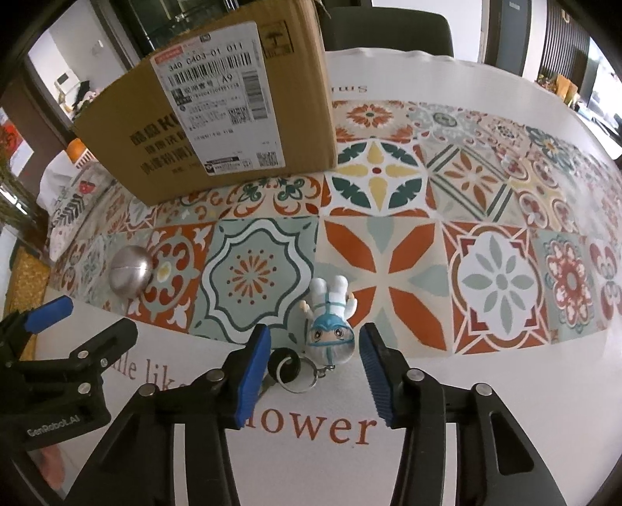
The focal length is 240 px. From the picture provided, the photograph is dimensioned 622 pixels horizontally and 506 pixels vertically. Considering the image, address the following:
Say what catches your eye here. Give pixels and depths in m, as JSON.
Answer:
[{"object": "black-headed key", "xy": [281, 362], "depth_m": 0.135}]

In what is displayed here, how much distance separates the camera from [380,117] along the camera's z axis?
0.227 metres

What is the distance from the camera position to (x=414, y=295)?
0.145 meters

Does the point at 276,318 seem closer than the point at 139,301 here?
Yes

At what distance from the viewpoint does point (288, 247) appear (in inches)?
6.95

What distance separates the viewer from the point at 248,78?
114 mm

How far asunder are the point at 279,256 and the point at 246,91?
0.402 feet

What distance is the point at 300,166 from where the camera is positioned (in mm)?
194

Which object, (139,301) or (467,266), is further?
(139,301)

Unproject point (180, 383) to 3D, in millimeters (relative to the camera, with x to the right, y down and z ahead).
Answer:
(-103, 88, 148)

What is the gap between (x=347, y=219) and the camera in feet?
0.582

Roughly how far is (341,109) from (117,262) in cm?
30.3

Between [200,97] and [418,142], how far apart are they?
201 millimetres

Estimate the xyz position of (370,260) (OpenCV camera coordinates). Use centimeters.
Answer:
(3.8, -0.5, 16.0)

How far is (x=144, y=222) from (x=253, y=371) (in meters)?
0.249

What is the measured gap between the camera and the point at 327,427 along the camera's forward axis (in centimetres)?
12.2

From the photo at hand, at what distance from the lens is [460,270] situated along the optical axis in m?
0.145

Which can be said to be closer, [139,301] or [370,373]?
[370,373]
